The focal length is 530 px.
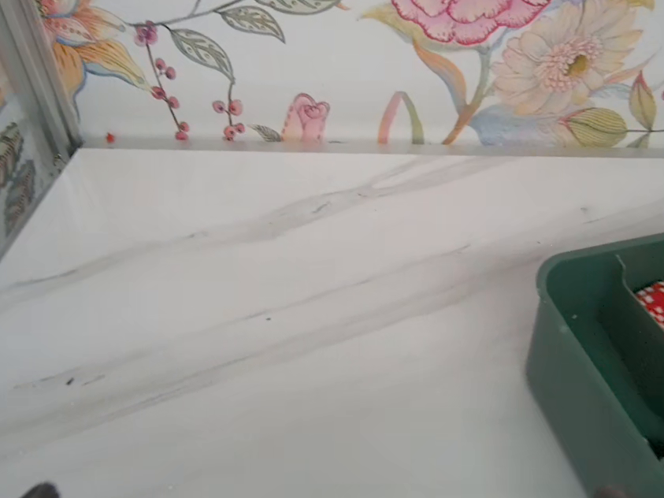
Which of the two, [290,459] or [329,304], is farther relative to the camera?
[329,304]

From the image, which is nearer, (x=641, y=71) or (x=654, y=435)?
(x=654, y=435)

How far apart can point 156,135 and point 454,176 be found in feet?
1.10

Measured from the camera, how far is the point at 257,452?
331mm

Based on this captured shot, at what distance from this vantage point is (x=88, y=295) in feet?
1.37

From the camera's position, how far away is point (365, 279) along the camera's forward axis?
426 mm

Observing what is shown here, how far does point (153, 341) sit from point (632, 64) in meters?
0.51

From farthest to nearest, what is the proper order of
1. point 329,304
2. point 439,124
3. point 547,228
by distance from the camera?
point 439,124 > point 547,228 > point 329,304

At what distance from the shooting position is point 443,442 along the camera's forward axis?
1.094 ft

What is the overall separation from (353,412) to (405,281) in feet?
0.38

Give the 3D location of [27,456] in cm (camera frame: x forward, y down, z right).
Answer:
(33.2, 11.8, -18.7)

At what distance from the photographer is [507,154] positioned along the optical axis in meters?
0.55

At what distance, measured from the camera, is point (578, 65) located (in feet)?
1.72

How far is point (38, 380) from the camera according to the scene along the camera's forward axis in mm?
368

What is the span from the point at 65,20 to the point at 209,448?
422mm

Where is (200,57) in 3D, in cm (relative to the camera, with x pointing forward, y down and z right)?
(53.6, -18.6, -13.6)

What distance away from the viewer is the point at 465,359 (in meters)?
0.37

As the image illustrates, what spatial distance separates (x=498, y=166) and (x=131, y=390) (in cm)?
37.9

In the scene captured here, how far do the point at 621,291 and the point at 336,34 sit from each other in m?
0.34

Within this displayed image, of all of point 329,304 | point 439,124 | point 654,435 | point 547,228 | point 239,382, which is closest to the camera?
point 654,435

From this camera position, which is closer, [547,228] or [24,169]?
[547,228]

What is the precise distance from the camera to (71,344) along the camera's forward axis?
38.8cm

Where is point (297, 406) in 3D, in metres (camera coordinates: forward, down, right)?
(0.353, 0.095, -0.023)
